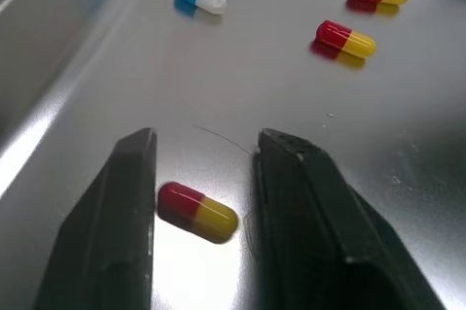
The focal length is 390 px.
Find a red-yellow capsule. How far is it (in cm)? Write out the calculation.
Location: (335, 35)
Endpoints: (318, 28), (374, 51)
Apparent size = sqrt((374 - 318)^2 + (51 - 28)^2) = 61 px
Actual size ≈ 1.9 cm
Depth = focal length * actual size / apparent size = 390 * 1.9 / 61 = 12.1 cm
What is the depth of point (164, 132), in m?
0.11
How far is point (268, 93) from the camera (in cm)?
11.6
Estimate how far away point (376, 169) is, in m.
0.10
